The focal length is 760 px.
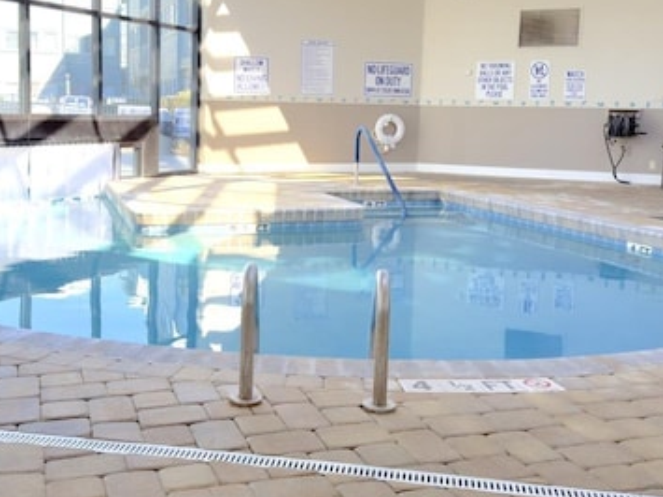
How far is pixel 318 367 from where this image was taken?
2845 mm

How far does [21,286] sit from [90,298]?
0.51 metres

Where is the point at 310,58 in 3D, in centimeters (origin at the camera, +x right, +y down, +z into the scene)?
(-29, -264, 1041)

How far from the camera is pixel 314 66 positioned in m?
10.5

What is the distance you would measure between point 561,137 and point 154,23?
18.5 ft

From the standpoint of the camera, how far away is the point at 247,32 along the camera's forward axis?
1013cm

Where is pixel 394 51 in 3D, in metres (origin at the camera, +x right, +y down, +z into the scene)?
(0.91, -2.84, 10.82)

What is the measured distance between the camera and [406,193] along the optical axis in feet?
28.8

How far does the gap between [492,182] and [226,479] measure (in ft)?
27.9

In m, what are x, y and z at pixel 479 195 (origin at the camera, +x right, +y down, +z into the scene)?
(1.61, -0.60, 8.45)

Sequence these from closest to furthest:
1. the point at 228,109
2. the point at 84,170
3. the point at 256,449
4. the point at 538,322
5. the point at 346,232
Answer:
the point at 256,449 → the point at 538,322 → the point at 346,232 → the point at 84,170 → the point at 228,109

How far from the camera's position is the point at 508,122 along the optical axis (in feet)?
35.0

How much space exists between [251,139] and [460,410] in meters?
8.30

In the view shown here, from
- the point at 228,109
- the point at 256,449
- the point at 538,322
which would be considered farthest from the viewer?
the point at 228,109

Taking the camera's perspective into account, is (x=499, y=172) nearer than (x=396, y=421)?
No

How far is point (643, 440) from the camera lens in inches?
92.0

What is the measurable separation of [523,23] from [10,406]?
948cm

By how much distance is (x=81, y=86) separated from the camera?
27.6 ft

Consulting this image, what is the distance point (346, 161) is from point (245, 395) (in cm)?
867

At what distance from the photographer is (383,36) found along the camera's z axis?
421 inches

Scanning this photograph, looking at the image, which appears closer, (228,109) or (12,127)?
(12,127)

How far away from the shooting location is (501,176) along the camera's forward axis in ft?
35.5

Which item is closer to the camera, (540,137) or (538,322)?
(538,322)
